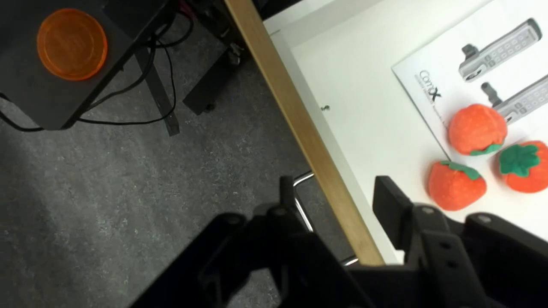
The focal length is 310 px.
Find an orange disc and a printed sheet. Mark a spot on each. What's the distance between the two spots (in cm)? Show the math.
Orange disc: at (72, 45), depth ≈ 29.4 cm
Printed sheet: at (432, 72), depth ≈ 34.0 cm
Offset in the image plane ≈ 36.0 cm
Depth offset = 34.0 − 29.4 = 4.6 cm
Total distance = √(offset in the image plane² + depth offset²) = √(36.0² + 4.6²) = 36.3 cm
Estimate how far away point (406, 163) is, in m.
0.356
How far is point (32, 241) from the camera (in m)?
1.152
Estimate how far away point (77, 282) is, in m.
1.164
